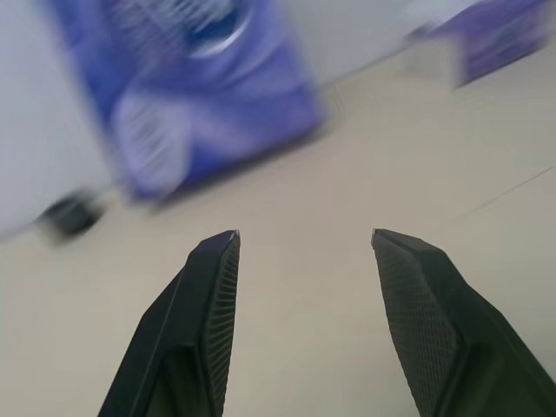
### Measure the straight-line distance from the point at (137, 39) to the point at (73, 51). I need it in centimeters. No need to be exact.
They're about 7 cm apart.

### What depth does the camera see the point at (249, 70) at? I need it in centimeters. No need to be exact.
It's about 37 cm away.

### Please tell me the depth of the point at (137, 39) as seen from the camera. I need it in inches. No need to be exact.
That's 14 in.

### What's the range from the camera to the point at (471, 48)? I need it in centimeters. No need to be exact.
The camera is 38 cm from the point at (471, 48).

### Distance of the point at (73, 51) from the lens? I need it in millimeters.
Estimated at 353 mm.

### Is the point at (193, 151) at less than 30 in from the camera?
Yep

